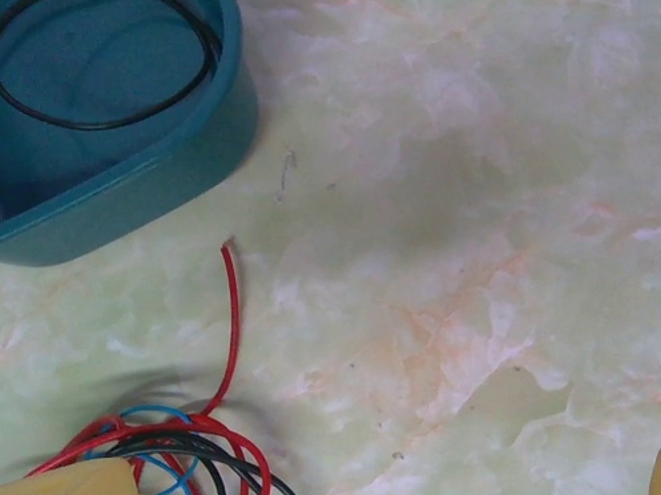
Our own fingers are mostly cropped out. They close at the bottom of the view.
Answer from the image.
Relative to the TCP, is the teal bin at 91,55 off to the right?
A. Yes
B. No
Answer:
B
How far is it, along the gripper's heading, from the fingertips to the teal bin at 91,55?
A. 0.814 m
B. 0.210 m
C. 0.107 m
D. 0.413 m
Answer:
B
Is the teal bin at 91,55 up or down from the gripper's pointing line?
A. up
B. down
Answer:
A
